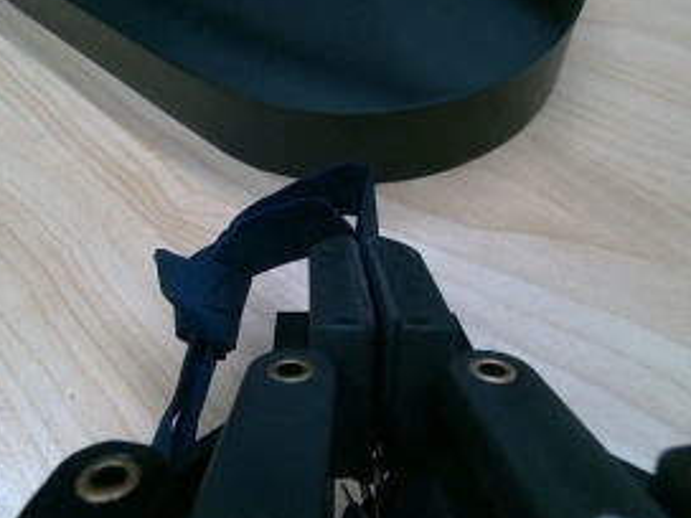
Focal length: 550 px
<question>Which lies at a shorter distance from the camera: the spot at pixel (163, 427) or the spot at pixel (610, 272)?</question>
<answer>The spot at pixel (163, 427)</answer>
<question>Depth-wise, which is further back, the spot at pixel (120, 392) or the spot at pixel (445, 77)?</question>
<answer>The spot at pixel (445, 77)</answer>
<question>In this picture, how far from the camera is the spot at pixel (24, 120)? Roughly is fine.</question>
<answer>8 in</answer>
<question>depth of the spot at pixel (395, 250)
Roughly is fine.</question>
<answer>4 in</answer>
<question>Does the spot at pixel (273, 432) fall at a range of less than 1.8 in from the camera? Reply YES or NO.</question>
<answer>NO</answer>
<question>dist the spot at pixel (610, 272) to the spot at pixel (445, 77)? Roughly is fine.</question>
<answer>4 in</answer>
<question>How far apart are the spot at pixel (163, 427) and the spot at pixel (395, 250) in real space, point to point? Roughly is fine.</question>
<answer>2 in</answer>
<question>Find the real distance, not the image one, between the spot at pixel (273, 432) and the spot at pixel (24, 120). Roughly is fine.</question>
<answer>8 in</answer>
